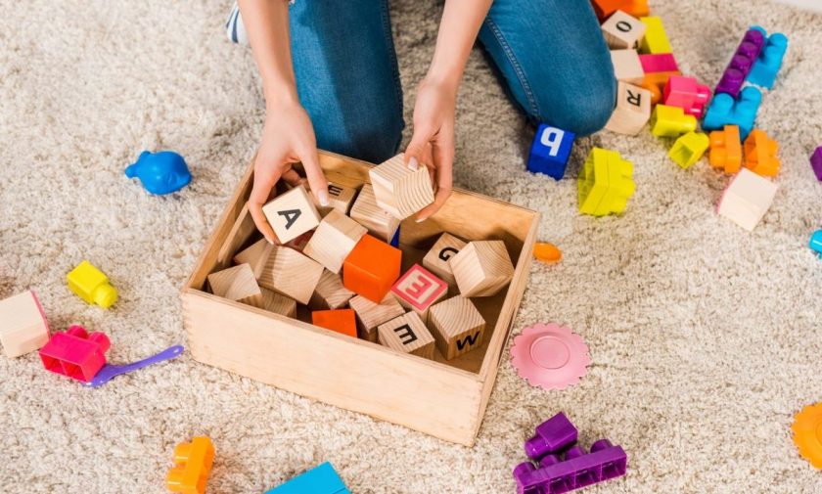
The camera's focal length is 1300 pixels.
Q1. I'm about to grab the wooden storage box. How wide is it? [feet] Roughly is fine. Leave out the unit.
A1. 1

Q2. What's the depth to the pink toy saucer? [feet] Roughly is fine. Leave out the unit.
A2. 5

